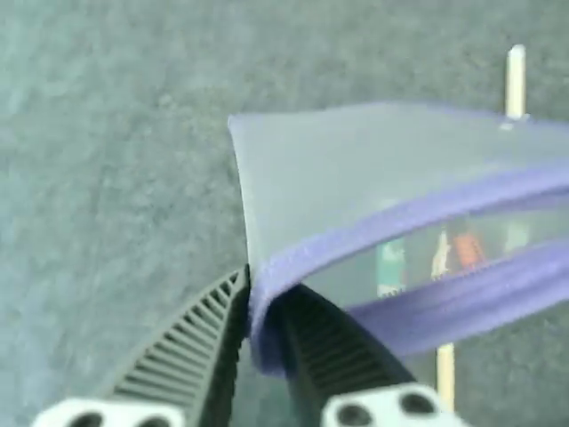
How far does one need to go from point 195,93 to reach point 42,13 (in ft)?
0.401

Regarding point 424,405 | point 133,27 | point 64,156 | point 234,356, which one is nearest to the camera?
point 424,405

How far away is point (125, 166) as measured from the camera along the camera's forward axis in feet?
0.897

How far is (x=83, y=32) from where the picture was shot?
288 mm

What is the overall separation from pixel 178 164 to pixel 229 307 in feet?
0.636

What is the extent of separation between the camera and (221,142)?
28.8cm

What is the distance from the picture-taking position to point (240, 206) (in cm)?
28.1

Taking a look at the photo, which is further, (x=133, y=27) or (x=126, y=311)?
(x=133, y=27)

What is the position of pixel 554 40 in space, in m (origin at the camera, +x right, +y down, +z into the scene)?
(0.242, -0.154, 0.357)

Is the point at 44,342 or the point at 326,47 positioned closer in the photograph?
the point at 44,342

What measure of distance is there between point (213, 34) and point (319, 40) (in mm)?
82

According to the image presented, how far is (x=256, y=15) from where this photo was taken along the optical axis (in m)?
0.314

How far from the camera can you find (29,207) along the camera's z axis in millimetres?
258

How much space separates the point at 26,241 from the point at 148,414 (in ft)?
0.755

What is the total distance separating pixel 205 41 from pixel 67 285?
0.645 ft

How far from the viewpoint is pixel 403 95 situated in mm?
321

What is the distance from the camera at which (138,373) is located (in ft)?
0.273

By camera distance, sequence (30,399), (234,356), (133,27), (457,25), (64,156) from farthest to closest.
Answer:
1. (457,25)
2. (133,27)
3. (64,156)
4. (30,399)
5. (234,356)

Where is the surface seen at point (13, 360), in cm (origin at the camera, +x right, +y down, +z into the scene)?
(-16.0, 8.8, 23.9)

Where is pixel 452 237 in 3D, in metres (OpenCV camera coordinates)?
(0.121, 0.018, 0.288)

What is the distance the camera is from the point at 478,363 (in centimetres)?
28.6

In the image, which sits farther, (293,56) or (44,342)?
(293,56)

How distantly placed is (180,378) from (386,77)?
0.296 m
